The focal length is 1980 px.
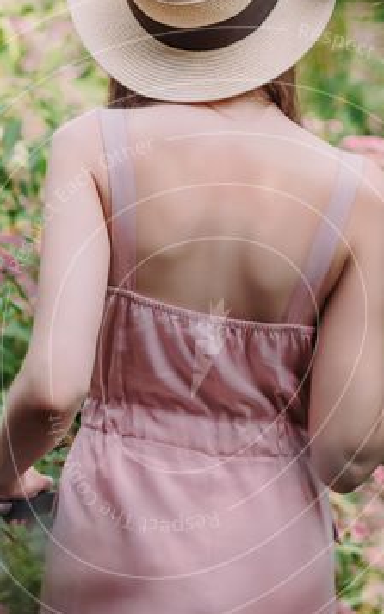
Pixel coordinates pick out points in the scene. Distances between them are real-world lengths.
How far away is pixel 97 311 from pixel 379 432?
0.47m

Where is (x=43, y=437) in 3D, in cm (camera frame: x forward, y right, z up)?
(291, -22, -19)

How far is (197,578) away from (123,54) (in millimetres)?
782

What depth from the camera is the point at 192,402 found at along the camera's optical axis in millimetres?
2911

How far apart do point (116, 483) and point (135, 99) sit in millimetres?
565

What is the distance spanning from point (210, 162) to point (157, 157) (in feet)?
0.25

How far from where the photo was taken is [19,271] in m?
3.24

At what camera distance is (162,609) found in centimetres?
294

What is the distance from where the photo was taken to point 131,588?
296 centimetres

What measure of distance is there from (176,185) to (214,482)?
44 cm

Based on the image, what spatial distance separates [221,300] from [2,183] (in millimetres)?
528

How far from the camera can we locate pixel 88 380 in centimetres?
286

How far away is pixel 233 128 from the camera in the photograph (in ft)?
9.45

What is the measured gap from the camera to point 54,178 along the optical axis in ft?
9.52

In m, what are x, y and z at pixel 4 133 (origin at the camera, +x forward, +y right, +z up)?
(3.23, -0.30, 0.28)

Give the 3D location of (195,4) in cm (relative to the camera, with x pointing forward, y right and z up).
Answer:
(286, 1, 43)

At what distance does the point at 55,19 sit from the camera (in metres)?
3.23

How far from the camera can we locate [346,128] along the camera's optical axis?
3.18 metres
